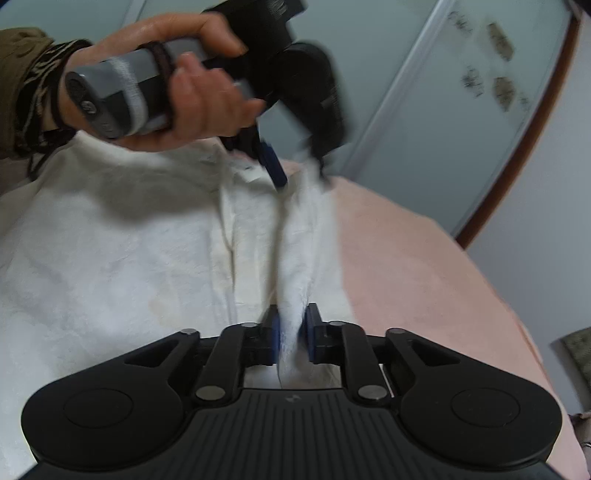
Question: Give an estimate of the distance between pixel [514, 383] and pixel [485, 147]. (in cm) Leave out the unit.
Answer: 136.3

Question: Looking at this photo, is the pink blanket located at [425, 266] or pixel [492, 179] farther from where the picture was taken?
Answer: pixel [492, 179]

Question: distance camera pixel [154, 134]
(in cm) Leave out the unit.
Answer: 17.1

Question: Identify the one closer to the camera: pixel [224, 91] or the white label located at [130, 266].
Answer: no white label visible

